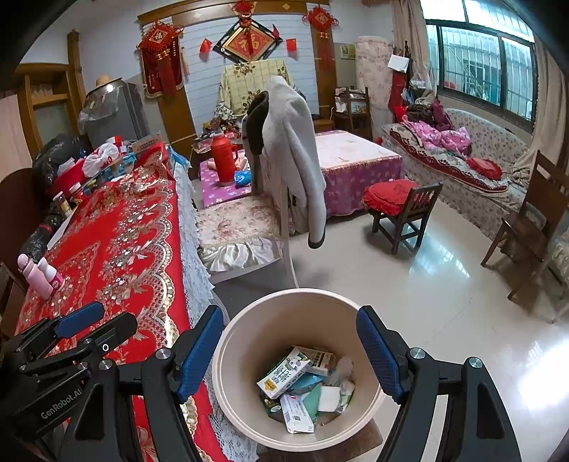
Q: Please identify which of the purple-covered table near <355, 160> and the red cushion near <398, 198> is nearest the camera.
a. the purple-covered table b. the red cushion
A: b
Q: How far does the camera sit from the red-clothed table near <117, 242>?
a. 48.2 cm b. 32.6 cm
A: a
Q: How far back from the lens is the sofa near <462, 170>?
a. 86.1 cm b. 133.4 cm c. 55.6 cm d. 206.7 cm
A: b
Q: From the purple-covered table near <355, 160>, how far is the grey coat near <295, 156>?
a. 152.2 cm b. 101.1 cm
A: b
Q: So how far away from us is the cream round bin near <234, 340> in this picture?
a. 34.1 cm b. 23.8 cm
A: a
